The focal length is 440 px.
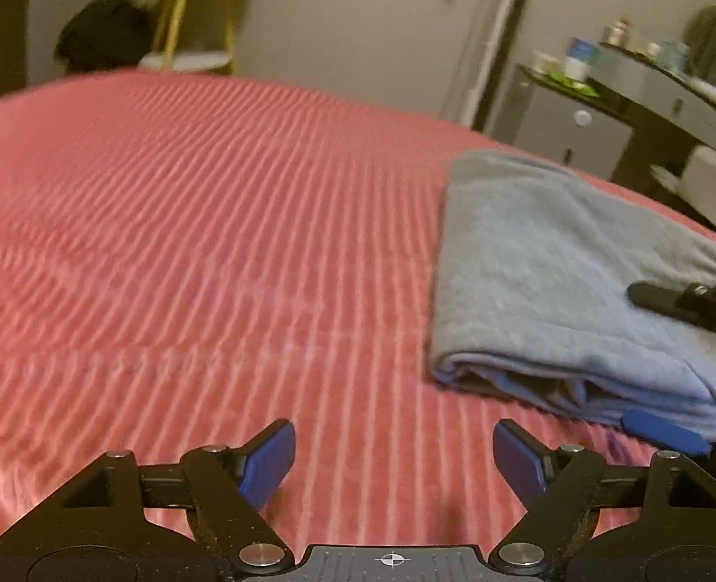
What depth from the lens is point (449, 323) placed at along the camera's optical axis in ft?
0.823

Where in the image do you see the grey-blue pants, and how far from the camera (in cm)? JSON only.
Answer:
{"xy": [555, 279], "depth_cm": 28.4}

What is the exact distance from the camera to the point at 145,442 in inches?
7.09

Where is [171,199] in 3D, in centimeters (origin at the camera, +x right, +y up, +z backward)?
(-15.5, 7.7, -33.7)

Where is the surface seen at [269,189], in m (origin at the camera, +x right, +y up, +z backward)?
(-0.078, 0.089, -0.373)

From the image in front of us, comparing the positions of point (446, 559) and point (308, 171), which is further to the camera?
point (308, 171)

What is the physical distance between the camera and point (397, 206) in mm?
391

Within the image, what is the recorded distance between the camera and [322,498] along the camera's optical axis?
0.179 meters

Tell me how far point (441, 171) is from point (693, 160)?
4.239 feet

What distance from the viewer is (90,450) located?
0.166 m

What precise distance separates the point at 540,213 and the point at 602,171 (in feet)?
4.308

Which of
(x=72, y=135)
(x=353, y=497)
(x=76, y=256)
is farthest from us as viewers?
(x=72, y=135)

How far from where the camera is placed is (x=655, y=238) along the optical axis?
1.173ft

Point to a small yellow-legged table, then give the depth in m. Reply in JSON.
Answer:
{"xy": [195, 43], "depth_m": 1.677}

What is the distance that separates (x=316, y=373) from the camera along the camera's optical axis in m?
0.235

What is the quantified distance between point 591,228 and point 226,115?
0.423 metres

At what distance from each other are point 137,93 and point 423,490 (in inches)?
24.00

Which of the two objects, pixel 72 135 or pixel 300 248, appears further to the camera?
pixel 72 135

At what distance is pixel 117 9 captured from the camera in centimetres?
136.2

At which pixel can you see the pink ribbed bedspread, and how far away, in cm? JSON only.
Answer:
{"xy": [166, 260], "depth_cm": 28.0}

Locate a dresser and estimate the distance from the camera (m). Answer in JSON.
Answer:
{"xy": [653, 103], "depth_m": 1.184}
